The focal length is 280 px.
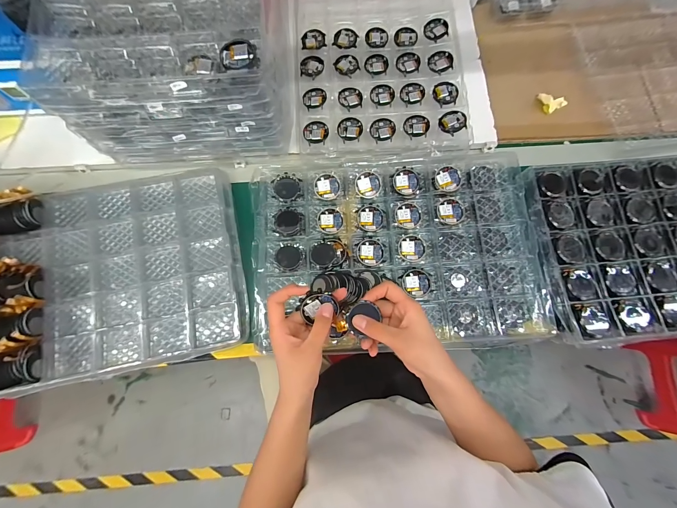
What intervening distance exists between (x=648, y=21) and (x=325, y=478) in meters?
1.071

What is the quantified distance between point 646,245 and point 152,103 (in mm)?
787

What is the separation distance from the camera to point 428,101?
51.3 centimetres

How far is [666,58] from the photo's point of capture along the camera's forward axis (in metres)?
0.587

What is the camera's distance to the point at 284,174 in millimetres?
480

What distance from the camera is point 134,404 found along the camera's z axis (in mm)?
1114

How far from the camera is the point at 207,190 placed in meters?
0.500

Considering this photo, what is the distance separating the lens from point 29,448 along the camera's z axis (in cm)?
107.0

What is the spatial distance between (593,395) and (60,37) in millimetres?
1754

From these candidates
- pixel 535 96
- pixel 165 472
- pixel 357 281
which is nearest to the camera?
pixel 357 281

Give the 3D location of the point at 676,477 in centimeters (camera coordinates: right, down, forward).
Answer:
(122.2, 80.6, 102.9)

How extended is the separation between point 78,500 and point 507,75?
1.907 metres

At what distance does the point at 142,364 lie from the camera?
0.424m

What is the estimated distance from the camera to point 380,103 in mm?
515

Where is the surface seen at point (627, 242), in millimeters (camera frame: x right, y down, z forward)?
(482, -19, 475)

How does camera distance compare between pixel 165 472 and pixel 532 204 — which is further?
pixel 165 472

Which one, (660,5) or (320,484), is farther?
(660,5)

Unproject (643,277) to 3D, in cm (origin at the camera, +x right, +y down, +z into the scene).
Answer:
(49.3, 3.8, 46.0)

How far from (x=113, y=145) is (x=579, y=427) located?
165.5 cm

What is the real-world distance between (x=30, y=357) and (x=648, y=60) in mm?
1224

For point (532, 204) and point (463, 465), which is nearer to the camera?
point (463, 465)

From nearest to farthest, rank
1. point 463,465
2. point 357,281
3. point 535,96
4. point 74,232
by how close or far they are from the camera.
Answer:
point 463,465 < point 357,281 < point 74,232 < point 535,96

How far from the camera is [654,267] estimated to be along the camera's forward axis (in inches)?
18.20
